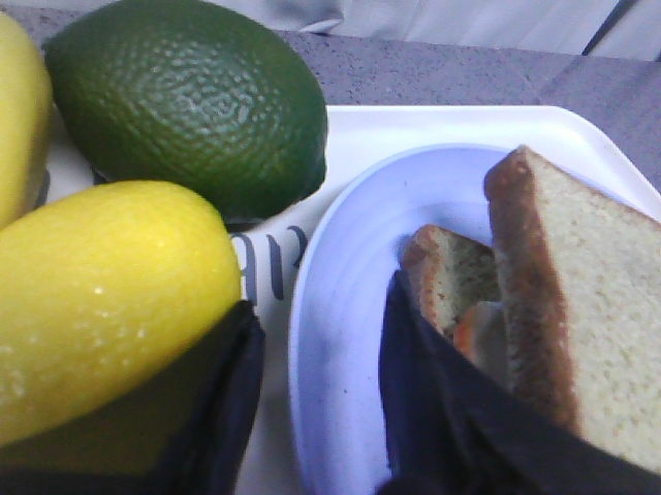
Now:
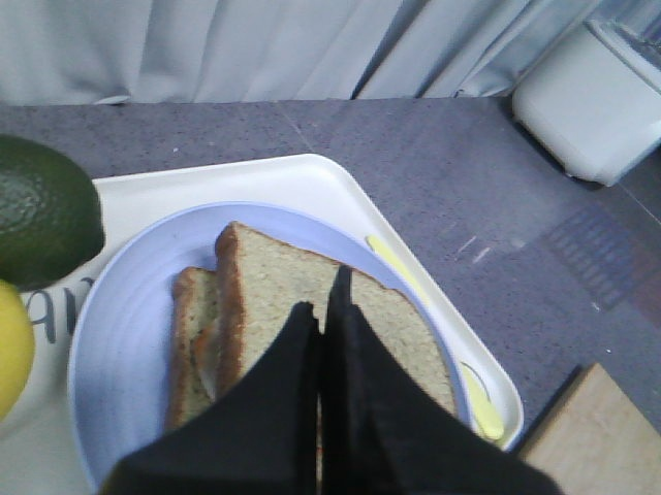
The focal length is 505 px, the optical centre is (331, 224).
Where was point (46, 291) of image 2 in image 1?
[248, 236]
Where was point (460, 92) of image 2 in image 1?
out of view
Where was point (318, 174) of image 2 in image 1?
[561, 134]
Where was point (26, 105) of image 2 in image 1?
hidden
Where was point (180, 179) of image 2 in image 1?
[398, 121]
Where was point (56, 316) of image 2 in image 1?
[258, 270]
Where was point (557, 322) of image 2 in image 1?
out of view
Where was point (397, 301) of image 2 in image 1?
out of view
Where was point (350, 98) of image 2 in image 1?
[582, 54]
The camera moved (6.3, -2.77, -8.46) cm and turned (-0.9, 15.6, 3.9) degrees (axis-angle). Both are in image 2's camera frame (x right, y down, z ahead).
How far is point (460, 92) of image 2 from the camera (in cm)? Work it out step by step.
In image 1: out of view, so can't triangulate
Estimated depth ≈ 78.8 cm
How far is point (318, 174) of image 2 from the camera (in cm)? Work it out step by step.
In image 1: (561, 134)
Lens distortion: small
Corrected for the turn = (561, 134) rotated by (0.9, -15.6, -3.9) degrees = (404, 123)
Disparity in x = 404 - 318 = 86 px
Pixels from centre = 404 - 331 = 73 px
Depth = (focal length × move right - pixels from centre × move ahead) / disparity = (505 × 6.3 - 73 × (-8.46)) / 86 = (3181.5 - (-617.58)) / 86 = 3799.08 / 86 = 44.2 cm
